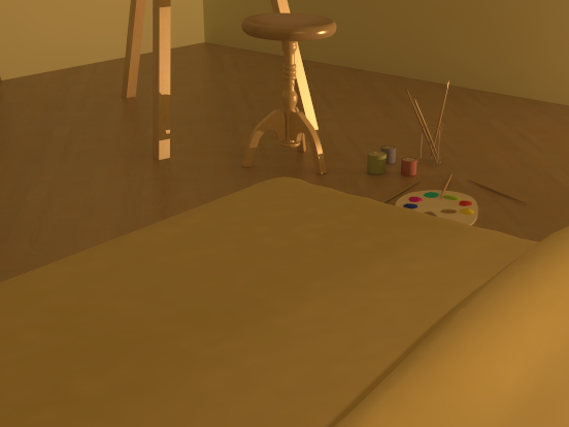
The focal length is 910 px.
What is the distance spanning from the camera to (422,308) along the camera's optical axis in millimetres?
1494

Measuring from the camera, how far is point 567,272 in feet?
4.89

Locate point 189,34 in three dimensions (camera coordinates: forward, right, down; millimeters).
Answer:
(5930, -588, -1114)

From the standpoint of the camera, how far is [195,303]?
152cm

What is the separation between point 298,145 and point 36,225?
1.07m

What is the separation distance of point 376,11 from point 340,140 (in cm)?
148

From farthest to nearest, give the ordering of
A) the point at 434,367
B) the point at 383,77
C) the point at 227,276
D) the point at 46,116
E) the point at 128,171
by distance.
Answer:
the point at 383,77
the point at 46,116
the point at 128,171
the point at 227,276
the point at 434,367

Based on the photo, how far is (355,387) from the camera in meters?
1.26

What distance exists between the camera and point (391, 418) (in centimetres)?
109

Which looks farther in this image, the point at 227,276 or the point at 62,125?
the point at 62,125

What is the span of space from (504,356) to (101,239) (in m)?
1.86

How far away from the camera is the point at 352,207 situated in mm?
1938

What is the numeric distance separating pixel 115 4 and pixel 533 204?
310 cm

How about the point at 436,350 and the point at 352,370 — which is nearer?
the point at 436,350

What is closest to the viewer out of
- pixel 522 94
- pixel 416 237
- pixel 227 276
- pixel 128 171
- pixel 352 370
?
pixel 352 370

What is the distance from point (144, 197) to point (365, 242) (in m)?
1.64

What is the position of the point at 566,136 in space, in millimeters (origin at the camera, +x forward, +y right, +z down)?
(4043, 1264, -348)

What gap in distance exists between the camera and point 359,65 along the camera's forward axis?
5337 mm

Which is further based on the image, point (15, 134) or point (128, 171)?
point (15, 134)

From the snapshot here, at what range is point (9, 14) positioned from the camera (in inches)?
193

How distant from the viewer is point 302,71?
13.3 feet

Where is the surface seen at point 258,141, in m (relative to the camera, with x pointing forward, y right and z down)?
(3.58, -0.10, -0.27)

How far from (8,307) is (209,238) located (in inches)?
16.3
